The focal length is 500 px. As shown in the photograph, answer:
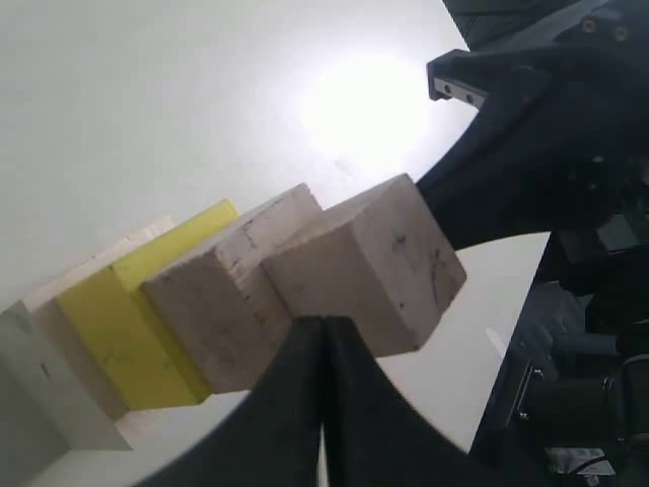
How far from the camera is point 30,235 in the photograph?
0.292 metres

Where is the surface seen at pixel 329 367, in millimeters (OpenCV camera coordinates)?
(1, 28, 97)

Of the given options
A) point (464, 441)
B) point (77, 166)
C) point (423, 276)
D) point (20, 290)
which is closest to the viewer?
point (423, 276)

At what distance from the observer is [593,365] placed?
4.742ft

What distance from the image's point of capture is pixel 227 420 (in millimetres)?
74

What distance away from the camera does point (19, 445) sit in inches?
10.08

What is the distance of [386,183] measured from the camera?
0.160 meters

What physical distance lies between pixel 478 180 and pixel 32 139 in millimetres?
271

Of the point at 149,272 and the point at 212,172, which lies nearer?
the point at 149,272

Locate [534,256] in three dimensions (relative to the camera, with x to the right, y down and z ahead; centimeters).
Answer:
(32.2, 5.3, 76.0)

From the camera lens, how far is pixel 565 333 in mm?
1702

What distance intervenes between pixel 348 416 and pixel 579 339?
1.659 meters

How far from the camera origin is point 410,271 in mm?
144

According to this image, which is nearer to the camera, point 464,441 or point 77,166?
point 77,166

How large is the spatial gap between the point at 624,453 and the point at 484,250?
0.867 feet

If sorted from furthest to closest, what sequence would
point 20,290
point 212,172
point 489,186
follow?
point 212,172 → point 20,290 → point 489,186

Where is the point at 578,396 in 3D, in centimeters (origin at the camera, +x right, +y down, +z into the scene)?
(26.6, 18.2, 52.4)

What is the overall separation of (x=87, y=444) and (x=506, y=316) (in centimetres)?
52.5

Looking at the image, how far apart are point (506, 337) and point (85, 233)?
50.7 cm

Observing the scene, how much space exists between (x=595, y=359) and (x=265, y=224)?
5.115 feet

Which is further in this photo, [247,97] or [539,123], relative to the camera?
[247,97]

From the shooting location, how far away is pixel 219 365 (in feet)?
0.566

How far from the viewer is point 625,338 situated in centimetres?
137.8
